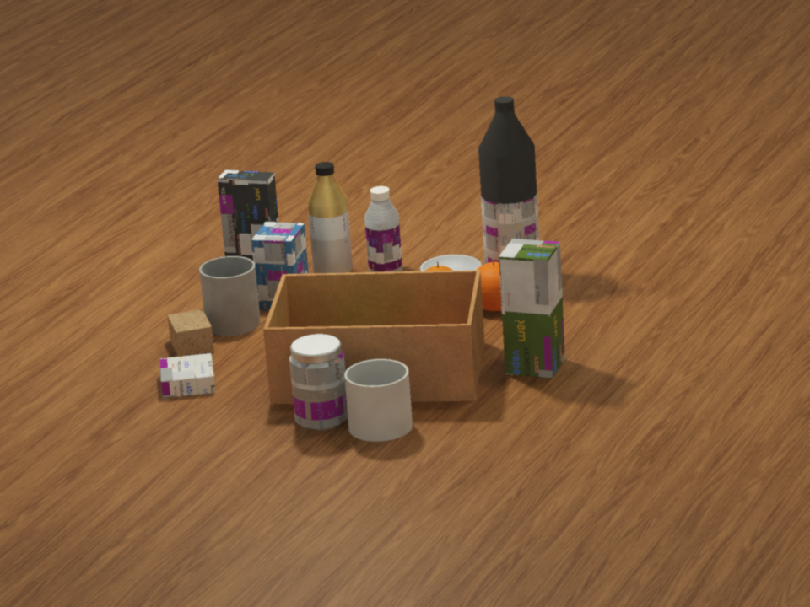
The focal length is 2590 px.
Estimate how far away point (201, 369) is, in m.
3.84
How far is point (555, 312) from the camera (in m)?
3.79
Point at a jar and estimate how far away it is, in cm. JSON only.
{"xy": [318, 382], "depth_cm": 365.7}
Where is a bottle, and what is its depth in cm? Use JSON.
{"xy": [329, 223], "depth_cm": 413.0}
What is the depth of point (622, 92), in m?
4.93
